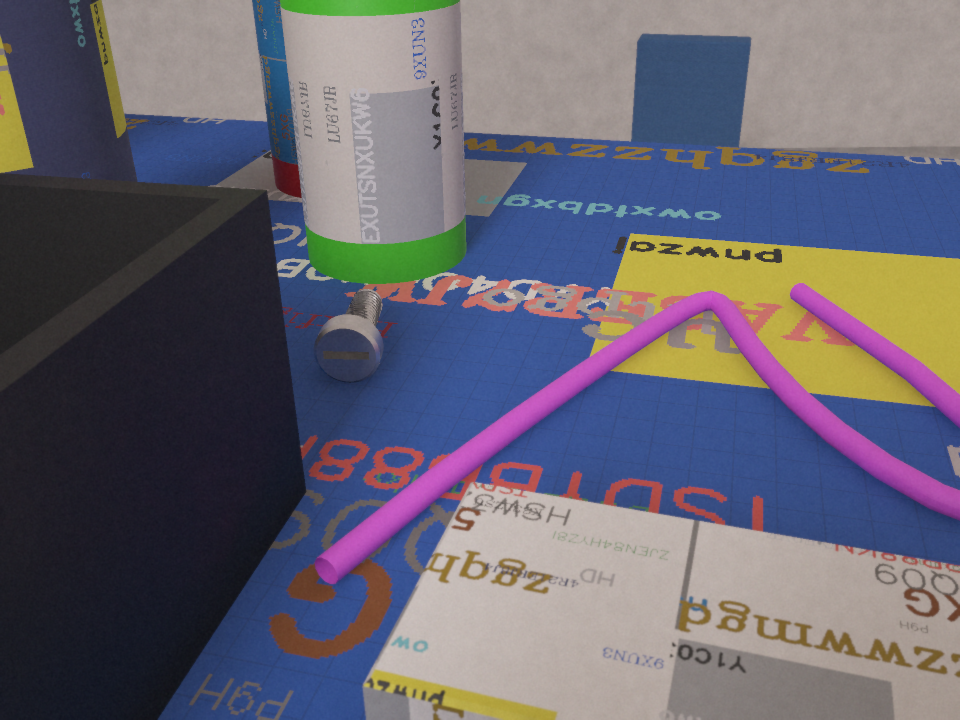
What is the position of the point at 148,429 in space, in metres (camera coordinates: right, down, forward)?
(-0.055, 0.011, 0.156)

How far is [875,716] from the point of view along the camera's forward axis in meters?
0.121

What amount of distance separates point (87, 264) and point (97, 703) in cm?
9.3

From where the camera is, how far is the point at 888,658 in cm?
13.0

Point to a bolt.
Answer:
[352,340]

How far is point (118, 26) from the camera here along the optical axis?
3234 mm

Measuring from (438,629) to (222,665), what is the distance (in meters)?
0.063

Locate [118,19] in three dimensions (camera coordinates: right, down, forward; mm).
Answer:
(-1234, -1163, 3223)

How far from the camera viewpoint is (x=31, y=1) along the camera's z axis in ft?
0.775

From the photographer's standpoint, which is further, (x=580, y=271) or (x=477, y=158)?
(x=477, y=158)

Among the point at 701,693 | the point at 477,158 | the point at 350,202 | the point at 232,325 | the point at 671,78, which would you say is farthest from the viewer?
the point at 671,78

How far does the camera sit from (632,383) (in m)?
0.268

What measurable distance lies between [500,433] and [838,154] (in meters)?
0.301

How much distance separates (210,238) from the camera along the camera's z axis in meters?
0.169

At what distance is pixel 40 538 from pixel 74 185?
90mm

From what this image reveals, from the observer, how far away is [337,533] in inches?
8.35

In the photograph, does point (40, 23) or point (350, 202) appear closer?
point (40, 23)

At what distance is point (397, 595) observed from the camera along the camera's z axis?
19.4 centimetres
